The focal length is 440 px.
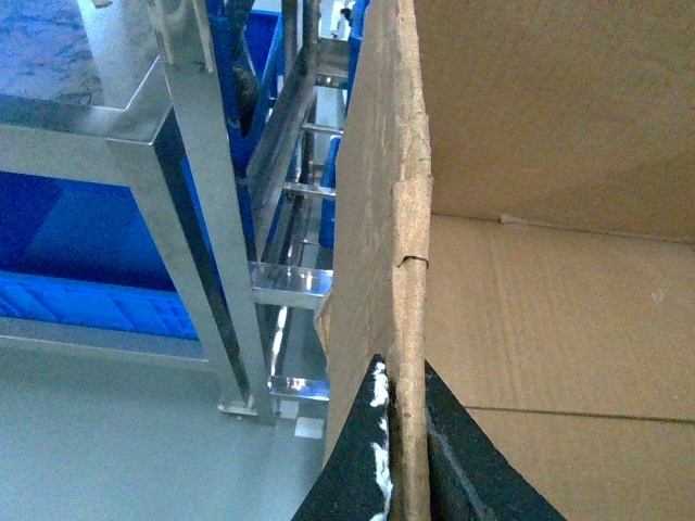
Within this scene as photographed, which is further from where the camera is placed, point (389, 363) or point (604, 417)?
point (604, 417)

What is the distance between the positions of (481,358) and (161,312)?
21.79 inches

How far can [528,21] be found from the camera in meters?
0.201

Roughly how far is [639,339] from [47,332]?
0.810 metres

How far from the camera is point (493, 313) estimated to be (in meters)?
0.306

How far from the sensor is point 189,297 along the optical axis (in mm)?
547

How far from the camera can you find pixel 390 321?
3.37 inches

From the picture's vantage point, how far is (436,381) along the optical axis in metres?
0.083

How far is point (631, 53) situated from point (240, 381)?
75.0 cm

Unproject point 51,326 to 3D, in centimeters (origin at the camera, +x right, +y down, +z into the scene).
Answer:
(-49.9, 9.1, 71.6)

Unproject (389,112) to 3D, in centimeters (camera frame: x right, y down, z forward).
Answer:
(0.8, -4.1, 11.5)

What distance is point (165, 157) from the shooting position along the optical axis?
1.145ft

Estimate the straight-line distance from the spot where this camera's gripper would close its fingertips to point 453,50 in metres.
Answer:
0.176

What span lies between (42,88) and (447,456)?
43.6 centimetres

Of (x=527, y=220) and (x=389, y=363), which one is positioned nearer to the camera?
(x=389, y=363)

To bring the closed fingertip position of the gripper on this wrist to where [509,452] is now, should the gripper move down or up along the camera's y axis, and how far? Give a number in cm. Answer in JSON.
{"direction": "down", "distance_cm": 8.7}

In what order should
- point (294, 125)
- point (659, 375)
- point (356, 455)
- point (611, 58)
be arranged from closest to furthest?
point (356, 455)
point (611, 58)
point (659, 375)
point (294, 125)

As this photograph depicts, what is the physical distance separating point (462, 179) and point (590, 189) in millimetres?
91

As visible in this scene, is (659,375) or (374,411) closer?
(374,411)

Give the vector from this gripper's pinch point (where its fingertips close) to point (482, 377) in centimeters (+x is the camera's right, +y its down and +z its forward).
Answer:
(7.1, 4.6, 18.2)

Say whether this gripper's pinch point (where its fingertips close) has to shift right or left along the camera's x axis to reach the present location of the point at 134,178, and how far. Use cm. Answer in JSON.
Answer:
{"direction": "left", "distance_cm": 19.1}

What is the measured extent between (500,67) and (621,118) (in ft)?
0.277

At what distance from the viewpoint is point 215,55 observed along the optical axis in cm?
30.2

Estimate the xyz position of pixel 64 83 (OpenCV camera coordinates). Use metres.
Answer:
(-0.245, -0.157, 0.367)

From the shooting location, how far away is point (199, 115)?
323 millimetres

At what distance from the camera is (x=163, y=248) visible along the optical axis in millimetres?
449

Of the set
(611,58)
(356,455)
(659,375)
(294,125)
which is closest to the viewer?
(356,455)
